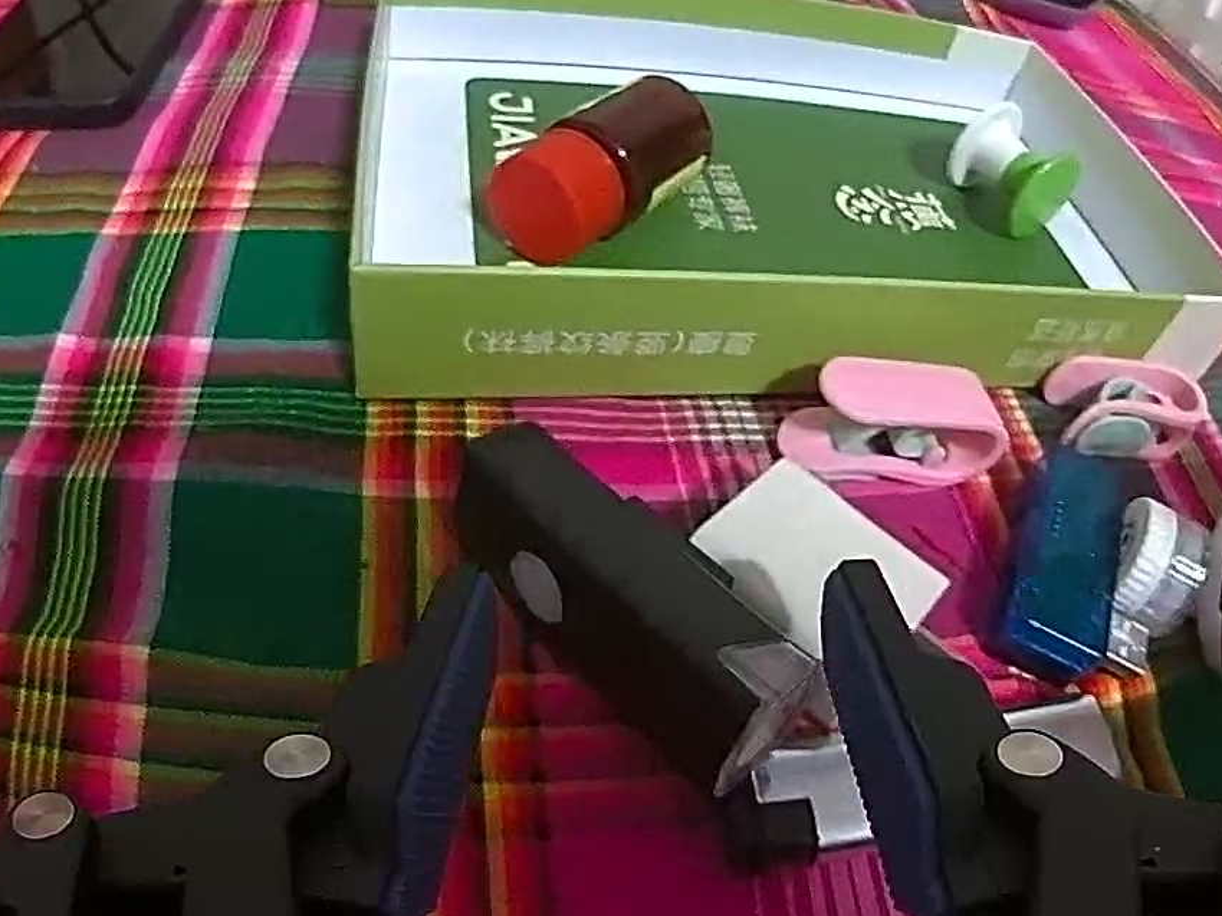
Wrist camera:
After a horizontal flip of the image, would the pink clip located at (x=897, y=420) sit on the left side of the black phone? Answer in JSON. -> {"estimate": "yes"}
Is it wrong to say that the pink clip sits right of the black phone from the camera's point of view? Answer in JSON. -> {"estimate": "no"}
